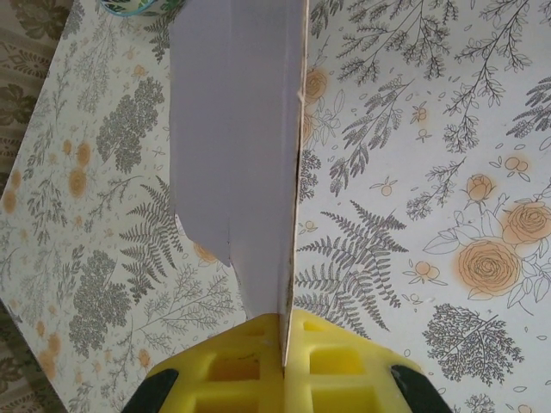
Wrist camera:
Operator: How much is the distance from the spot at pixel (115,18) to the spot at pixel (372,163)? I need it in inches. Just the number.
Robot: 14.9
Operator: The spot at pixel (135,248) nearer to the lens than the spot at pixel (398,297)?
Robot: No.
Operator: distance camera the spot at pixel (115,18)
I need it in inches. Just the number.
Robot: 16.6
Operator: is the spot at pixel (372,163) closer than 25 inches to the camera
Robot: Yes.
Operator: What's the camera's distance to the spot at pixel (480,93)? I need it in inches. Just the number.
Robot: 9.5
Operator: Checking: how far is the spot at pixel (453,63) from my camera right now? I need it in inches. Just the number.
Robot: 9.9
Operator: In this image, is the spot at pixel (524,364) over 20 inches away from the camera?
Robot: No.
